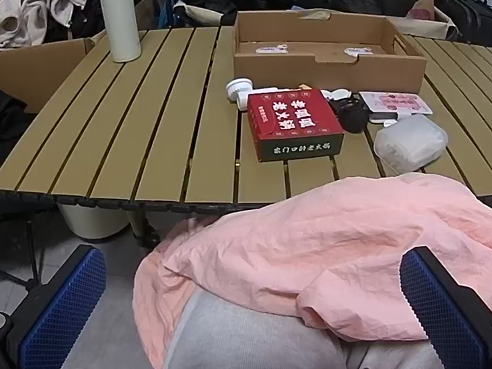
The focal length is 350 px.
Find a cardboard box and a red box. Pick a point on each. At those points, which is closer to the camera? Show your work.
Cardboard box: pixel (315, 38), depth ~ 68.8 cm
Red box: pixel (293, 125), depth ~ 42.8 cm
Compare the depths: 42.8 < 68.8
Closer: red box
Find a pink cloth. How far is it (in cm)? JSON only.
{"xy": [318, 256], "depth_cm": 25.4}
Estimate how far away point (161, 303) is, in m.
0.34
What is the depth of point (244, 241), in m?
0.29
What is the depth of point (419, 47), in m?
0.71
